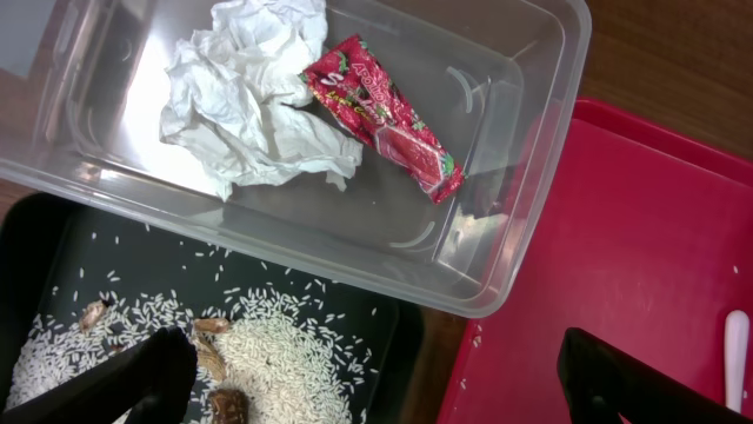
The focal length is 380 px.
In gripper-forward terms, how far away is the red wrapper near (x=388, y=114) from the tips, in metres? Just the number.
0.209

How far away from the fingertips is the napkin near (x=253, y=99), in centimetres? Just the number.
19.3

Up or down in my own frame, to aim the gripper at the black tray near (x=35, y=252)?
down

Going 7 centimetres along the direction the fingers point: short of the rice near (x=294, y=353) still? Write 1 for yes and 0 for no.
1

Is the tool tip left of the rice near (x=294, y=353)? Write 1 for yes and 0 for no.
0

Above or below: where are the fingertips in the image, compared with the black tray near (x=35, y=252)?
below

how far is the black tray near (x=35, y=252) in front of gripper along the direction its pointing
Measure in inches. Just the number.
5.6

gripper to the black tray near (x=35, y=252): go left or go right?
left

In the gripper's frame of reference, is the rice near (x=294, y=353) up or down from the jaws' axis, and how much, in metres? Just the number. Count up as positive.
-0.147

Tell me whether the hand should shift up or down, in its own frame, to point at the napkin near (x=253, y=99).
up

